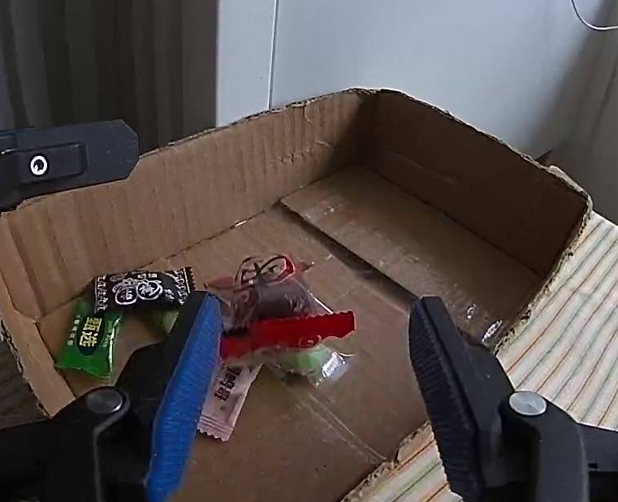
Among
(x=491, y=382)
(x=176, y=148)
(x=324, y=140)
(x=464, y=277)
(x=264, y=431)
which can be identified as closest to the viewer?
(x=491, y=382)

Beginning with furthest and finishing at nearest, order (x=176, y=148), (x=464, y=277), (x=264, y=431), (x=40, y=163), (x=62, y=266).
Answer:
(x=464, y=277), (x=176, y=148), (x=62, y=266), (x=264, y=431), (x=40, y=163)

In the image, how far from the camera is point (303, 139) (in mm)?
292

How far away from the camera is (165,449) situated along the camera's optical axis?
77 millimetres

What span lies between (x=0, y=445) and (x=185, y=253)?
19.5cm

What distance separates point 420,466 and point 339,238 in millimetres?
137

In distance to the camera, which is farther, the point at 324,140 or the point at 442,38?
the point at 442,38

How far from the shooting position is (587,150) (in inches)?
27.55

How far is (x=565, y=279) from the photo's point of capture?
0.912 ft

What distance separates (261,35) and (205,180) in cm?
8.0

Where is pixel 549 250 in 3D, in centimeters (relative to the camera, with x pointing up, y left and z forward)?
(-0.3, -13.6, 26.1)

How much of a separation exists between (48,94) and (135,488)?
1.044 ft

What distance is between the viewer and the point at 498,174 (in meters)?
0.27

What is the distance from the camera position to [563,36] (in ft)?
1.64

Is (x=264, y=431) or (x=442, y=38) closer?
(x=264, y=431)

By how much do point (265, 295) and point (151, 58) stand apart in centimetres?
18.1

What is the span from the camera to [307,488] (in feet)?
0.57

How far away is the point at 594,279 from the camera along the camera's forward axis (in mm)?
278

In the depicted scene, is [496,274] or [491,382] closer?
[491,382]

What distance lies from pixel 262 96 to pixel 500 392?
0.706 ft

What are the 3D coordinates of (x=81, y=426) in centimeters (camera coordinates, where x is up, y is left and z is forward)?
(-3.0, 3.7, 7.3)

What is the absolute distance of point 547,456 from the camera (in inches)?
2.58

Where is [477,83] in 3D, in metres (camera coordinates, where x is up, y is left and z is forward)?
(0.151, -0.156, 0.423)
